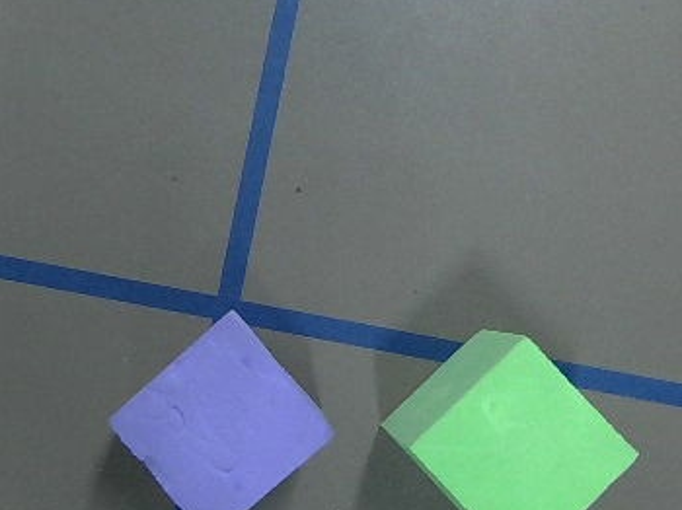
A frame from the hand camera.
Distance, the green cube near [515, 446] to the purple cube near [221, 427]?
Answer: 10.7 cm
Does the purple cube near [221, 427] have a width larger than 9 cm? (yes/no)
Answer: no
What's the distance to the green cube near [515, 446] from the camera position?
Answer: 32.5 cm
Give me the depth of the purple cube near [221, 427].
Answer: 32.7 cm
